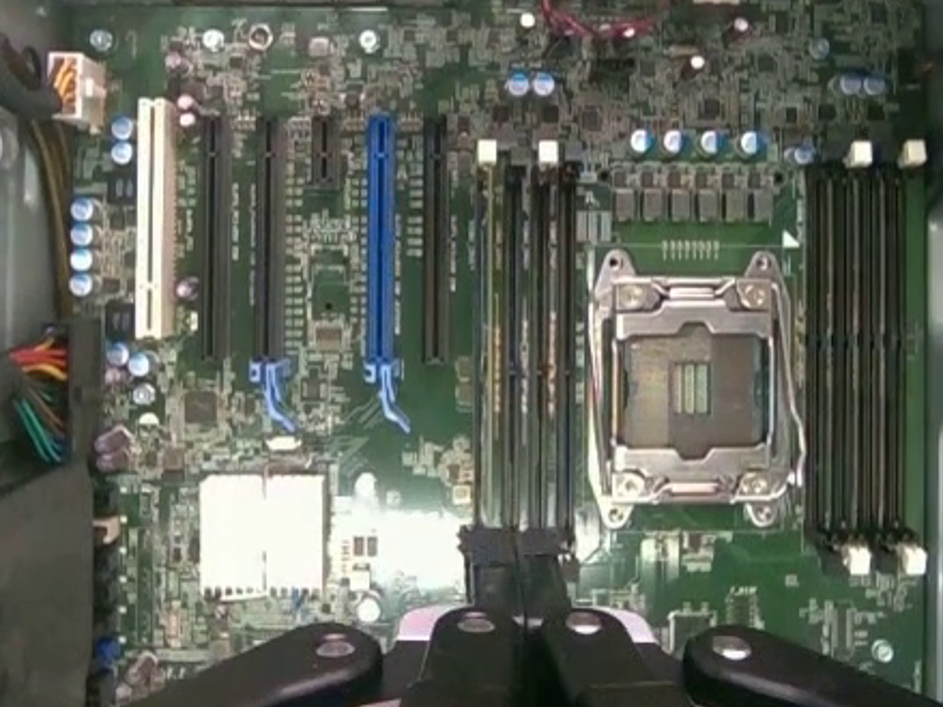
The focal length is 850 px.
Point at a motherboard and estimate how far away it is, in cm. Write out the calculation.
Position in the image: (432, 273)
Opposite edges: (108, 344), (922, 327)
Apparent size = √((922 − 108)² + (344 − 327)²) = 814 px
True size ≈ 31.1 cm
Depth = focal length × true size ÷ apparent size = 850 × 31.1 ÷ 814 = 32.5 cm
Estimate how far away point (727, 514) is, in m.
0.324
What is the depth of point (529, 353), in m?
0.322
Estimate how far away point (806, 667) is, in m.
0.098
